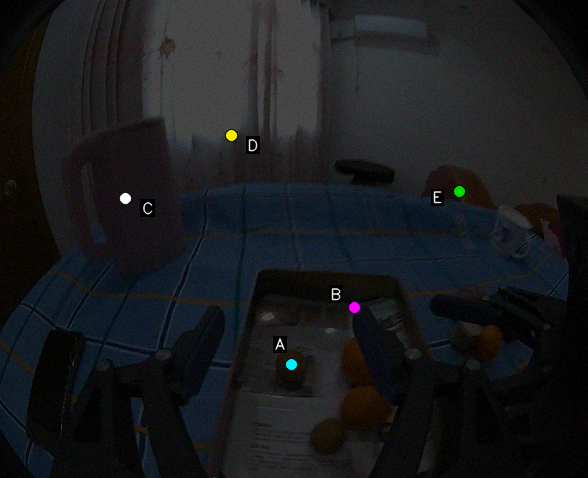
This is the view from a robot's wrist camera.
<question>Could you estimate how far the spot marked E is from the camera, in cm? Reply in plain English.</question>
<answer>That's 104.3 cm.</answer>
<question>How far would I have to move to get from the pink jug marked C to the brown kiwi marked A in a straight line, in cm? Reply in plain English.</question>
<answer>That's roughly 27.1 cm.</answer>
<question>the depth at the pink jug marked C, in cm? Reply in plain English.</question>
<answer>That's 22.8 cm.</answer>
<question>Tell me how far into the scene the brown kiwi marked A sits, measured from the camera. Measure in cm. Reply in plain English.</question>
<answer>I'd say 15.7 cm.</answer>
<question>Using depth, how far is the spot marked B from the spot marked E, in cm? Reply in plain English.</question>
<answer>~134.0 cm</answer>
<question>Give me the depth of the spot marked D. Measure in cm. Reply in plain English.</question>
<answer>Looks like 114.3 cm.</answer>
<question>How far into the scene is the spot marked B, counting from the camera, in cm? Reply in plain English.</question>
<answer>I'd estimate 23.6 cm.</answer>
